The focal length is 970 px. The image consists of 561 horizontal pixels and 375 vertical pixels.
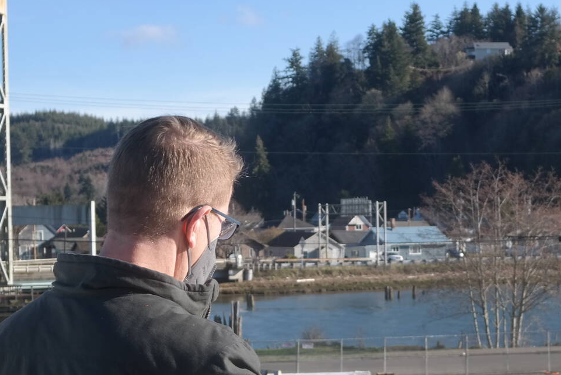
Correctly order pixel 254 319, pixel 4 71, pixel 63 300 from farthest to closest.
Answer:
pixel 254 319
pixel 4 71
pixel 63 300

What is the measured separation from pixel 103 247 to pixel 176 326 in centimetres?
29

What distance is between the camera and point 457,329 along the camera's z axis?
41.8 m

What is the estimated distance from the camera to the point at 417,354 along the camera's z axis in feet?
83.7

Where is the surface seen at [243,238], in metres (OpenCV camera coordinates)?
(-2.59, 3.69, 70.08)

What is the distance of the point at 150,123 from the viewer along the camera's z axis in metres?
1.75

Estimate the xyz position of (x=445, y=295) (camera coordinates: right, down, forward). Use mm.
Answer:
(6374, 4179, 37158)

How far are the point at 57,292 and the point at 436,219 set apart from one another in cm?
3976

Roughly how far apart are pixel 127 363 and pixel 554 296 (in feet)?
115

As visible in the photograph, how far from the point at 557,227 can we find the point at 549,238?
205cm

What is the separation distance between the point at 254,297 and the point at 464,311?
987 inches

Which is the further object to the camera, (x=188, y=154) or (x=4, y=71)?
(x=4, y=71)

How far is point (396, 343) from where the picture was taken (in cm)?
3229

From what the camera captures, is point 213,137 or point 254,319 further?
point 254,319

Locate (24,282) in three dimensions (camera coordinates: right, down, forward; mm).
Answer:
(-8284, 3142, 32728)

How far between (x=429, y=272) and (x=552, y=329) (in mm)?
33657

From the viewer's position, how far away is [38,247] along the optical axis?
80.0 m

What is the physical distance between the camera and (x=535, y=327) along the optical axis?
37143 mm

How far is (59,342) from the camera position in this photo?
159 centimetres

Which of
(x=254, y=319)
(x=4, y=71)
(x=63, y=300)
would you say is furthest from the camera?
(x=254, y=319)

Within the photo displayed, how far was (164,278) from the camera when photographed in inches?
64.3

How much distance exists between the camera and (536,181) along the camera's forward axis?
4181 cm
